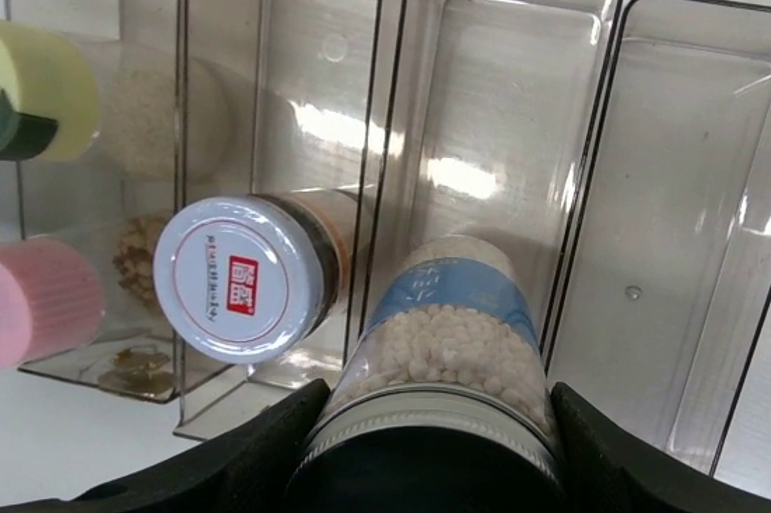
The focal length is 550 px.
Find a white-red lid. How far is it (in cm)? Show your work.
Pixel: (241, 277)
Opposite edges: (200, 202), (277, 356)
Size in pixels = sqrt((277 - 200)^2 + (356 - 202)^2) = 172 px
Real size: about 6.0 cm
Distance from the camera = focal length * real size / size in pixels = 550 * 6.0 / 172 = 19.2 cm
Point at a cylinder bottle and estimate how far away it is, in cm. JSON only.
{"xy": [451, 333], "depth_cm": 12.8}
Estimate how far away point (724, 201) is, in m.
0.257
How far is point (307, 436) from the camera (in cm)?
11.4
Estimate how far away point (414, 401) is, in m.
0.098
